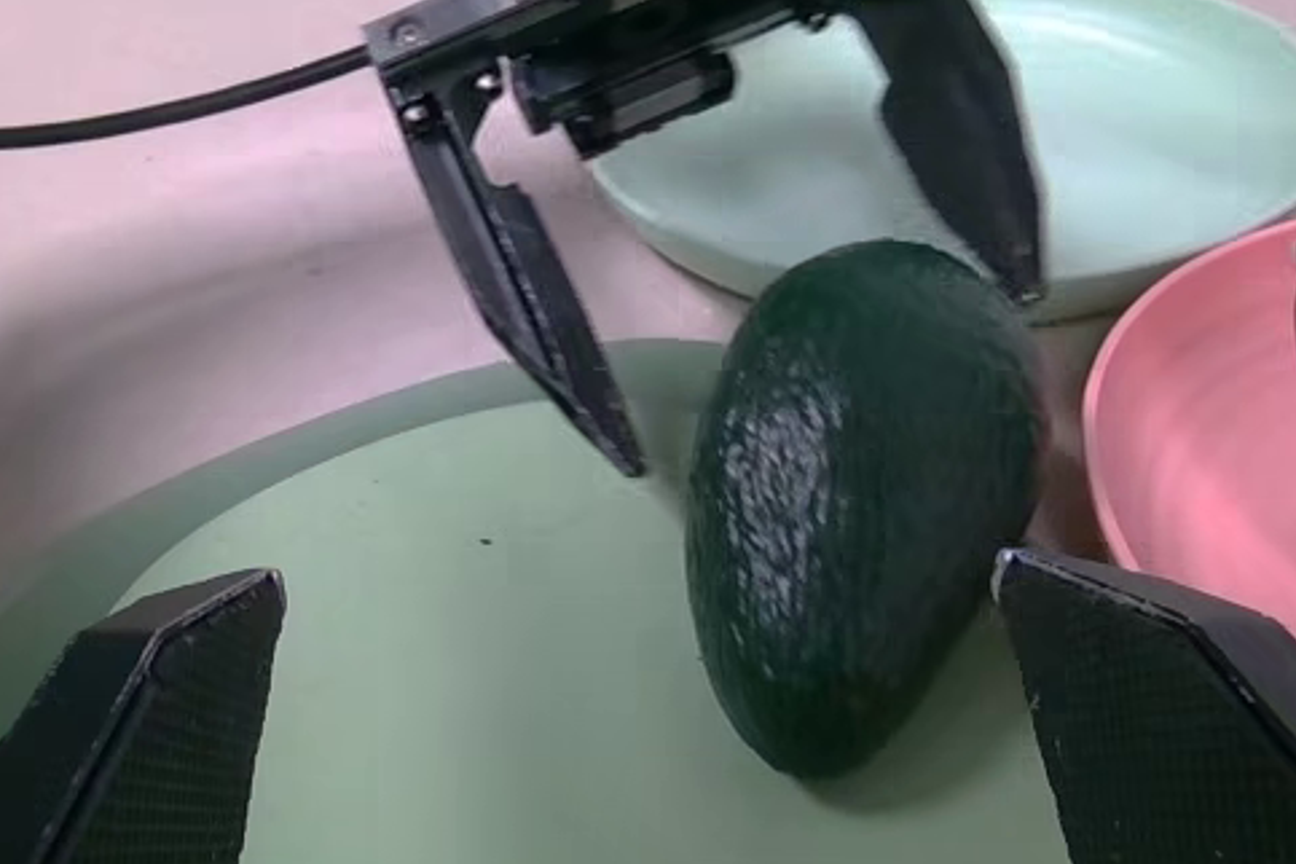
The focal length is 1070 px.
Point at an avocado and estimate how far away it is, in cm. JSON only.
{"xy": [868, 441], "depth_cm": 15.6}
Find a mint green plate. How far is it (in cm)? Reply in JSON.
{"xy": [1184, 119], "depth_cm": 28.5}
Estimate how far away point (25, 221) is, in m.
0.36
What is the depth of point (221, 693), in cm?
8.4
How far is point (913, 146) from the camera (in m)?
0.19
